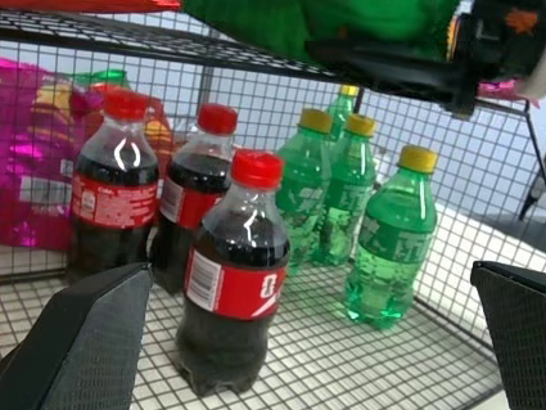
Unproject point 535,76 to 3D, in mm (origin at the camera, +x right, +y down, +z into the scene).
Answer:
(116, -57, 225)

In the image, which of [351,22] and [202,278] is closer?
[351,22]

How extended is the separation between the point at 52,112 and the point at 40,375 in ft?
1.451

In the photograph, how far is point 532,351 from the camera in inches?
3.19

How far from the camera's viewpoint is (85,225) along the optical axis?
0.349 metres

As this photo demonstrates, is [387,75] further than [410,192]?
No

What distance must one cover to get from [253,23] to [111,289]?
0.689 feet

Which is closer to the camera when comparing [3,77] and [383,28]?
[383,28]

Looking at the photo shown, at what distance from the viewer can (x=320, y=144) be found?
0.457 meters

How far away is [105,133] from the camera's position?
1.137 ft

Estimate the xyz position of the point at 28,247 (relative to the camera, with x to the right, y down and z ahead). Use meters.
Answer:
(-0.206, 0.036, 0.420)

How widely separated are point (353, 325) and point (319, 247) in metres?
0.102

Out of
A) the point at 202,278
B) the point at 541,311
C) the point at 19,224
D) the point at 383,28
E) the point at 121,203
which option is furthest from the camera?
the point at 19,224

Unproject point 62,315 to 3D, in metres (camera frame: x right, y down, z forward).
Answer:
(-0.031, 0.016, 0.072)

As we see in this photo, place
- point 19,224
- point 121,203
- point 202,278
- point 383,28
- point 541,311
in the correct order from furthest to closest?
point 19,224
point 121,203
point 202,278
point 383,28
point 541,311

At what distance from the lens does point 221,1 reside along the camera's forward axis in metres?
0.257

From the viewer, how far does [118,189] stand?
1.124ft

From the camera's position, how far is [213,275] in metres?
0.287

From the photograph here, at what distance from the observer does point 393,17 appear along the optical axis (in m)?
0.234

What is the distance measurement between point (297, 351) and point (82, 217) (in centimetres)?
18.6

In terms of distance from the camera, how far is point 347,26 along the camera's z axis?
9.76 inches

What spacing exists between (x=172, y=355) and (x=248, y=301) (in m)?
0.094
